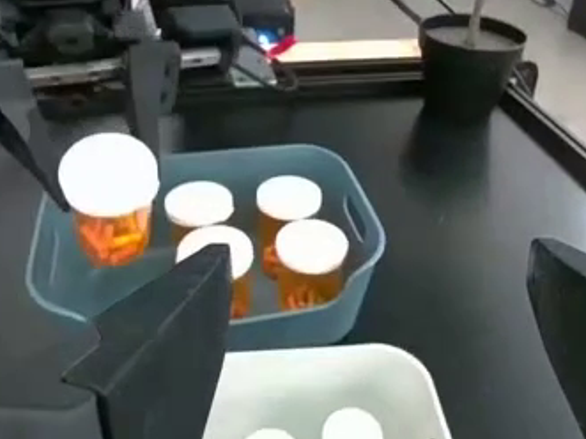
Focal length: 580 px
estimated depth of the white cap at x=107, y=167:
0.274 m
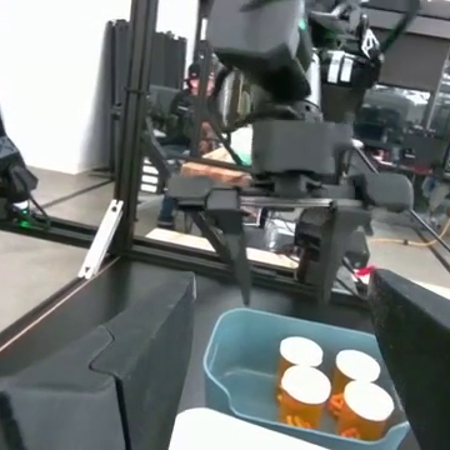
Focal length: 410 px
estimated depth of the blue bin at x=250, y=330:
0.482 m
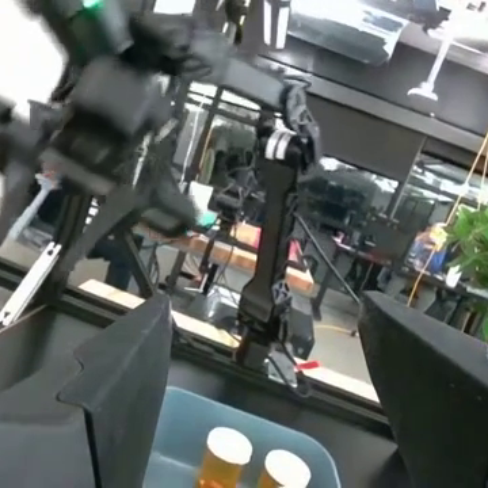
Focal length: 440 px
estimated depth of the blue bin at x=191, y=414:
0.474 m
